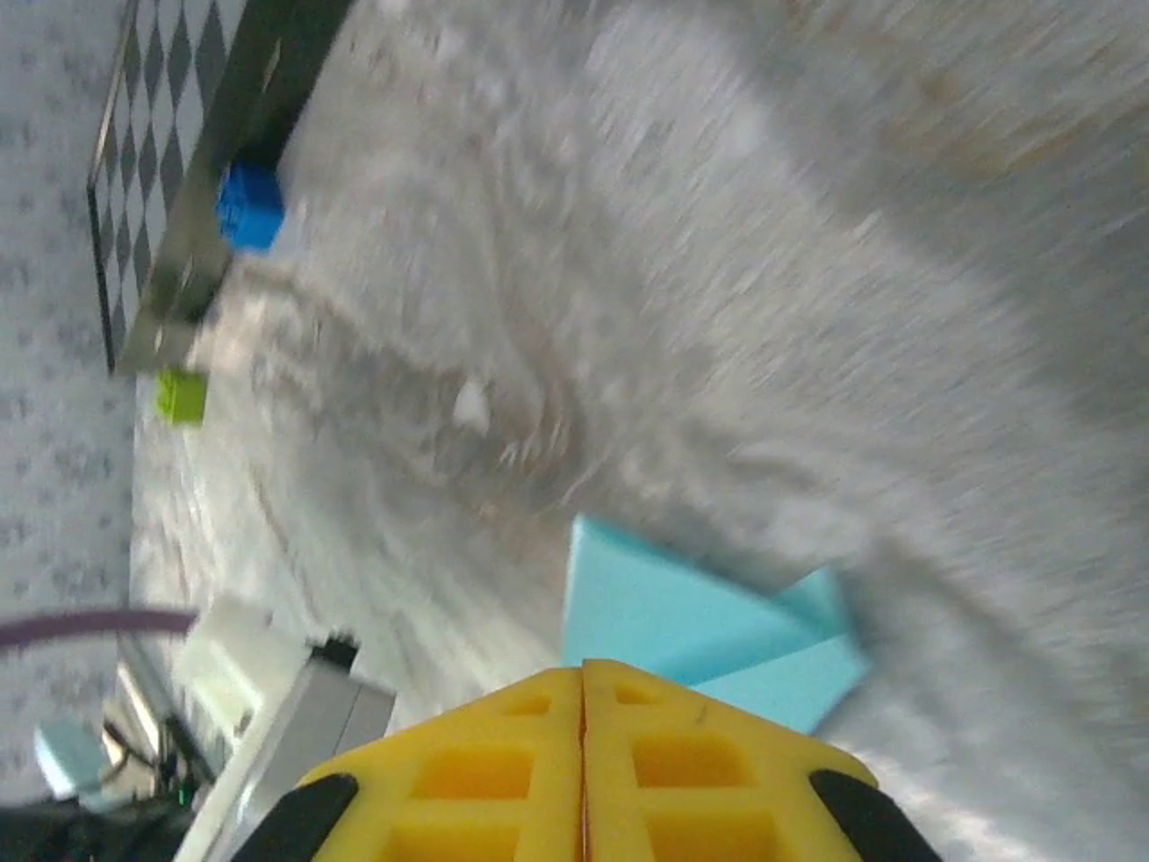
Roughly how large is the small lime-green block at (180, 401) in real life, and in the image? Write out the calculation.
Physical size ≈ 3.4 cm
Edges: (179, 423), (183, 373)
Size in the image = √((183 - 179)² + (423 - 373)²) = 50 px
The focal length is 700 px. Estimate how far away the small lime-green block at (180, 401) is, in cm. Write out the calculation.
Depth = focal length × physical size / size in the image = 700 × 3.4 / 50 = 47.6 cm
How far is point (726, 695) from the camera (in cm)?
16.5
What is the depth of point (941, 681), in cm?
13.4
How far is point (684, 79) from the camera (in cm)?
17.6
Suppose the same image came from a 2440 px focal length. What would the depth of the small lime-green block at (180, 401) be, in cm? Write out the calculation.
Depth = focal length × physical size / size in the image = 2440 × 3.4 / 50 = 165.9 cm
